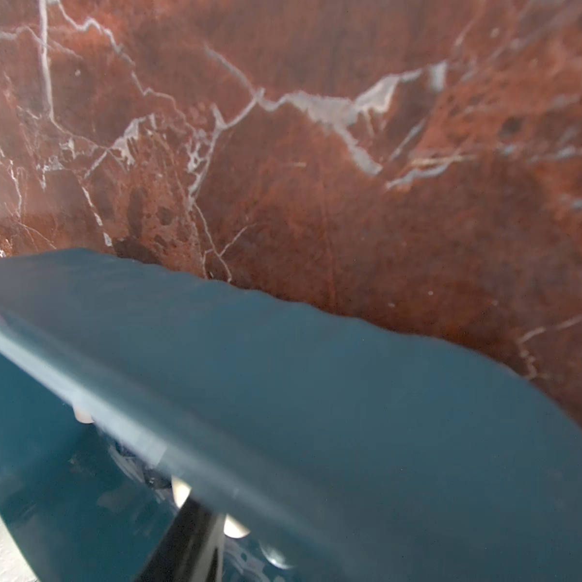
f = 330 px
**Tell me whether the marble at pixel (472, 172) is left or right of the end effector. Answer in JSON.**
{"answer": "right"}

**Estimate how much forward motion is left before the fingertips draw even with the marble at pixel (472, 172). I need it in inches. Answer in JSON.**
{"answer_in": 0.3}

